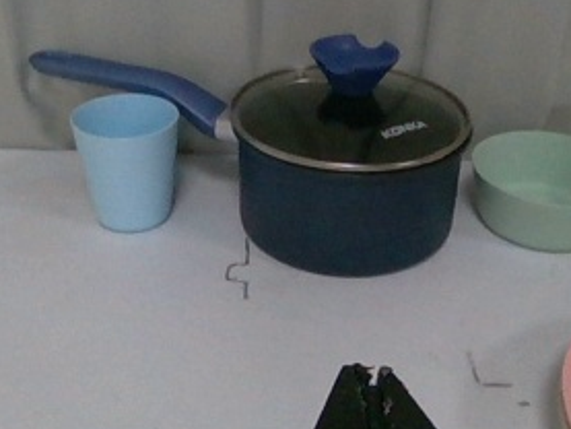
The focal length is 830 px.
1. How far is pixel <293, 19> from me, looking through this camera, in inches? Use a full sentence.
Looking through the camera, pixel <293, 19> is about 24.4 in away.
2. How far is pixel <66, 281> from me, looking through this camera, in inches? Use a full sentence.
Looking through the camera, pixel <66, 281> is about 22.1 in away.
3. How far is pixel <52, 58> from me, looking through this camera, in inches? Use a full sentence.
Looking through the camera, pixel <52, 58> is about 25.1 in away.
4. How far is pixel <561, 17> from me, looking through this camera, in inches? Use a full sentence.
Looking through the camera, pixel <561, 17> is about 24.1 in away.
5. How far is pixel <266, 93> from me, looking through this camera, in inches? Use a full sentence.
Looking through the camera, pixel <266, 93> is about 23.6 in away.
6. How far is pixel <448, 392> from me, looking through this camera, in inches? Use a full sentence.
Looking through the camera, pixel <448, 392> is about 18.7 in away.
